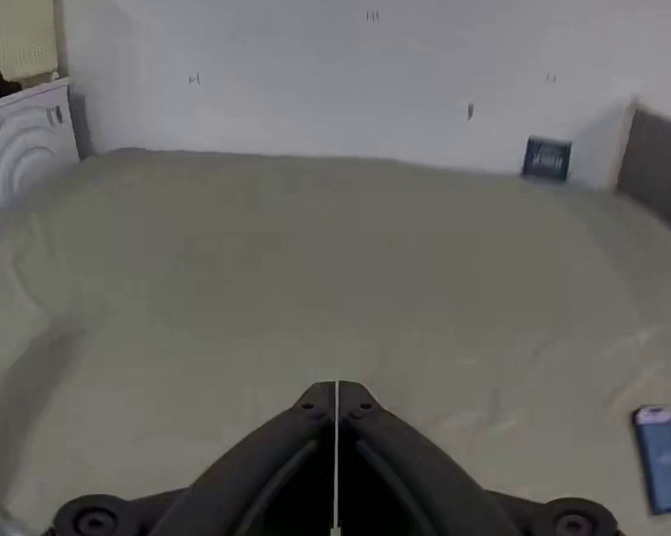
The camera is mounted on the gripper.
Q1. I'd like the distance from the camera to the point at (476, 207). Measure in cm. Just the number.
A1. 80.3

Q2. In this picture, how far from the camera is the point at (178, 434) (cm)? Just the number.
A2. 32.7

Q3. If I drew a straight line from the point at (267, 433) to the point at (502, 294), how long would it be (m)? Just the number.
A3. 0.522

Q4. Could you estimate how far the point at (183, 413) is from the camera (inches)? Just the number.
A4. 13.8

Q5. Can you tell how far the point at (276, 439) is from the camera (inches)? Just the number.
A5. 3.2

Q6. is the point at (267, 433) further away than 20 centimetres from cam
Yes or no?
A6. no

